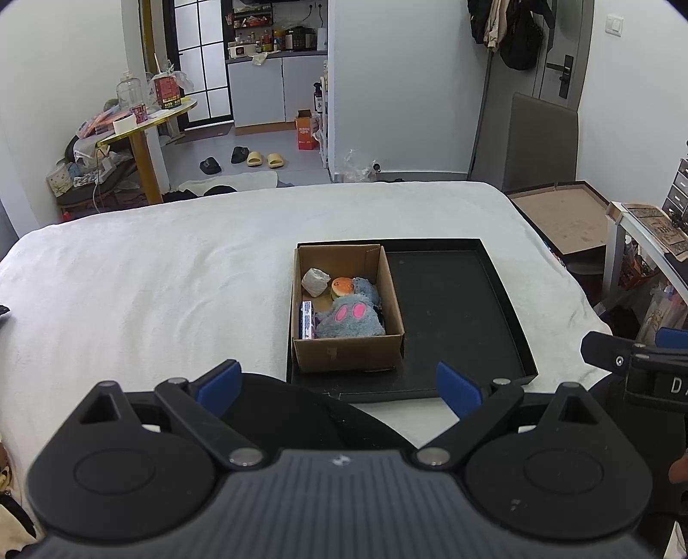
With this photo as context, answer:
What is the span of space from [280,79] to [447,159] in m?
1.660

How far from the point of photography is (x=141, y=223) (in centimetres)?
83.5

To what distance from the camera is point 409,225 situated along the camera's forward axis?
80.1cm

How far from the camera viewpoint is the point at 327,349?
1.431 ft

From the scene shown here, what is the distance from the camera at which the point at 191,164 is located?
2277 millimetres

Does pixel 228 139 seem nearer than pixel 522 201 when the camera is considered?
No

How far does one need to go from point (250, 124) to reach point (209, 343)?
2742mm

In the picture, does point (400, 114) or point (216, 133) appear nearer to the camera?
point (400, 114)

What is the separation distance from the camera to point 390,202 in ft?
2.903

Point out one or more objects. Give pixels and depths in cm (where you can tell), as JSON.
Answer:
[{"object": "small carton", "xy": [306, 325], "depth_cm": 48.9}, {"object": "cardboard box", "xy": [346, 353], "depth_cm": 44.4}, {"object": "bed", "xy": [151, 275], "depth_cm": 67.0}, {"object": "orange toy", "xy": [342, 286]}, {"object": "white wad", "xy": [315, 281], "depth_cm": 58.0}]

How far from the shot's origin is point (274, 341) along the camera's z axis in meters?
0.543

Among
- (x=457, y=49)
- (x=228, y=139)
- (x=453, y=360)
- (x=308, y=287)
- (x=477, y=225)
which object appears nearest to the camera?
(x=453, y=360)

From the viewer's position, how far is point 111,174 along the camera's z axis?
4.044ft

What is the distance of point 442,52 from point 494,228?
132.2 centimetres

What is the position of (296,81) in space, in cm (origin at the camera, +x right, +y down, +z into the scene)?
(-38.3, -181.6, 240.4)

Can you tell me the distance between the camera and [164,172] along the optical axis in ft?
5.961

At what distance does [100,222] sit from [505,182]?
1422 mm

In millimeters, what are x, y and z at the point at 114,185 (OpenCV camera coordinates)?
(-1119, -501, 1242)
